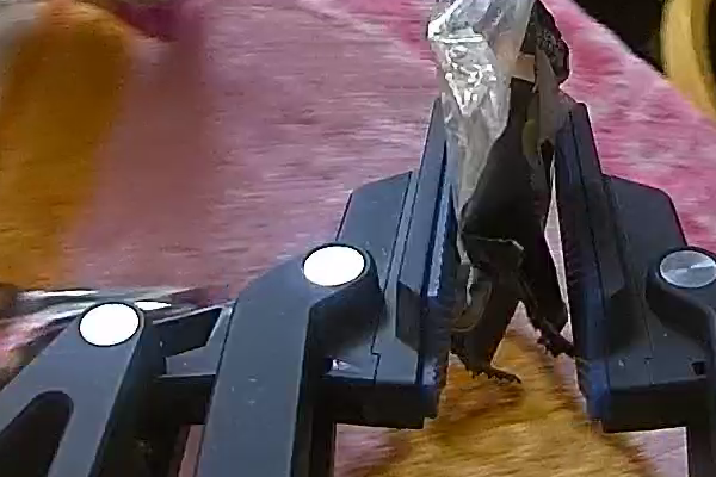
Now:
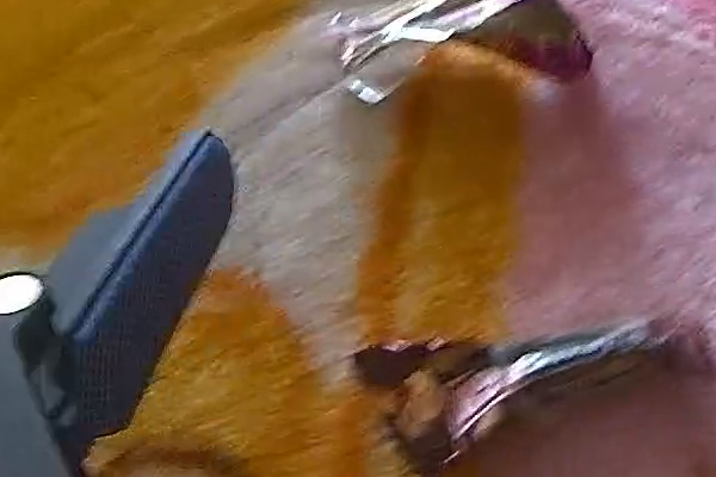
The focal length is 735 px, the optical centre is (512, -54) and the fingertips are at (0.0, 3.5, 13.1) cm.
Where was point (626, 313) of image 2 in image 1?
[181, 279]
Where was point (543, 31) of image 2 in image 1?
out of view
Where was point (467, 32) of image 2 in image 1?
out of view
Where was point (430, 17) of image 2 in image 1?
out of view
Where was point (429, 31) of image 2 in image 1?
out of view
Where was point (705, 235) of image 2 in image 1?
[287, 208]
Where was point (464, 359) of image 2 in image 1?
[8, 301]
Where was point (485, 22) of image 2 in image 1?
out of view
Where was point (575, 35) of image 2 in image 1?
out of view
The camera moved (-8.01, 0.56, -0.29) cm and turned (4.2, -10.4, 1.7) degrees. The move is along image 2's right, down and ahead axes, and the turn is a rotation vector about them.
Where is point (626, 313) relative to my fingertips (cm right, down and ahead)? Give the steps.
Match in image 1: (181, 279)
Lens distortion: too large to triangulate
Estimated depth ≈ 16.7 cm
Right of the camera ≈ 2.9 cm
Down from the camera ≈ 9.2 cm
Offset = (right, down, depth) − fingertips = (2.9, 9.2, 16.7) − (0.0, 3.5, 13.1) = (2.9, 5.7, 3.6) cm
Would the fingertips close on that exact spot? no
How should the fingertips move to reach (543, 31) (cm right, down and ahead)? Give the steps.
Match in image 1: out of view, so can't triangulate
Estimated depth ≈ 20.9 cm
Right of the camera = (x − centre x) × depth ÷ focal length = (543 − 512) × 20.9 ÷ 735 = 0.9 cm
Down from the camera = (y − centre y) × depth ÷ focal length = (31 − (-54)) × 20.9 ÷ 735 = 2.4 cm
Offset = (right, down, depth) − fingertips = (0.9, 2.4, 20.9) − (0.0, 3.5, 13.1) = (0.9, -1.1, 7.8) cm
Would the fingertips close on that exact spot? no
